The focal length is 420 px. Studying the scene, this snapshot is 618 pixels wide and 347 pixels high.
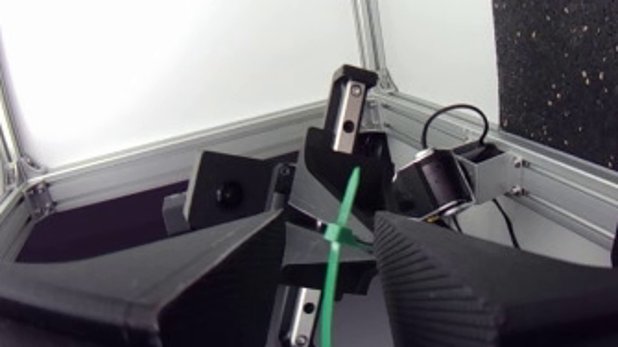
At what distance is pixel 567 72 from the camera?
38.0 cm

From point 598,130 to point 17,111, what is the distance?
0.92 m

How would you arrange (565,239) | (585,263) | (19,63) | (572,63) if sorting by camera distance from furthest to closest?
(19,63) > (565,239) > (585,263) > (572,63)

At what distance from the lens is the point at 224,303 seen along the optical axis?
6.5cm

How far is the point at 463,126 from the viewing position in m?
0.57

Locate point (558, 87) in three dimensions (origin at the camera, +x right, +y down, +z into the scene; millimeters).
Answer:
(276, -87, 400)

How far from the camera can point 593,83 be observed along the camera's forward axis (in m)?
0.35

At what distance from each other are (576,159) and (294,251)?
374mm

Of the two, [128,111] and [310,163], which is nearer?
[310,163]

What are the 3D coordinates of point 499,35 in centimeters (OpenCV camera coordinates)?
(23.7, -16.7, 46.5)

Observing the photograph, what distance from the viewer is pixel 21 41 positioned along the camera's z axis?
62.6 centimetres

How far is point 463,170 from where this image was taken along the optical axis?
493 millimetres

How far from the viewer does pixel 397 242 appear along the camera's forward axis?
88 mm

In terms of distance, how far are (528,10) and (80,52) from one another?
73.1 centimetres

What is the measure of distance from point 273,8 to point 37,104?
0.50m

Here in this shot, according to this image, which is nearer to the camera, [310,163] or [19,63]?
[310,163]

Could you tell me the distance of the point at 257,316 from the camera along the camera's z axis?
84 mm
